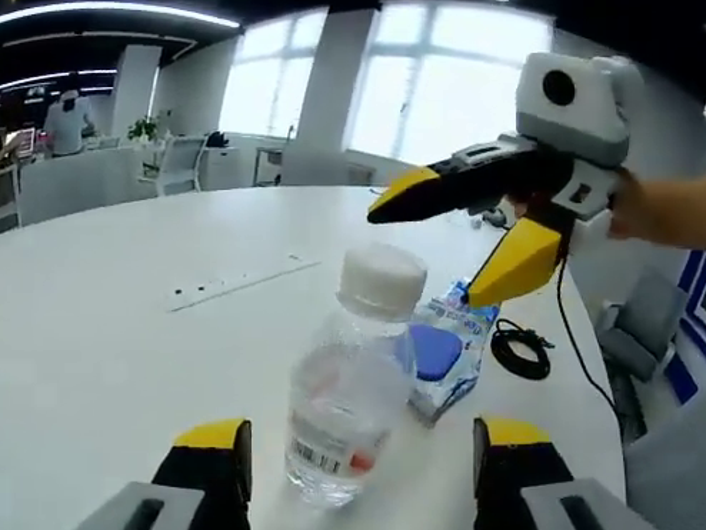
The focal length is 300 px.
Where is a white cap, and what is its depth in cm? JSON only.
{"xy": [380, 286], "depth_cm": 10.4}
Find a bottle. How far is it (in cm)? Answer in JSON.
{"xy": [352, 385], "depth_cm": 11.5}
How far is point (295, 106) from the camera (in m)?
2.942
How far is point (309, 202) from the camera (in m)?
0.978
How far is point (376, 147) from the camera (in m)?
2.627
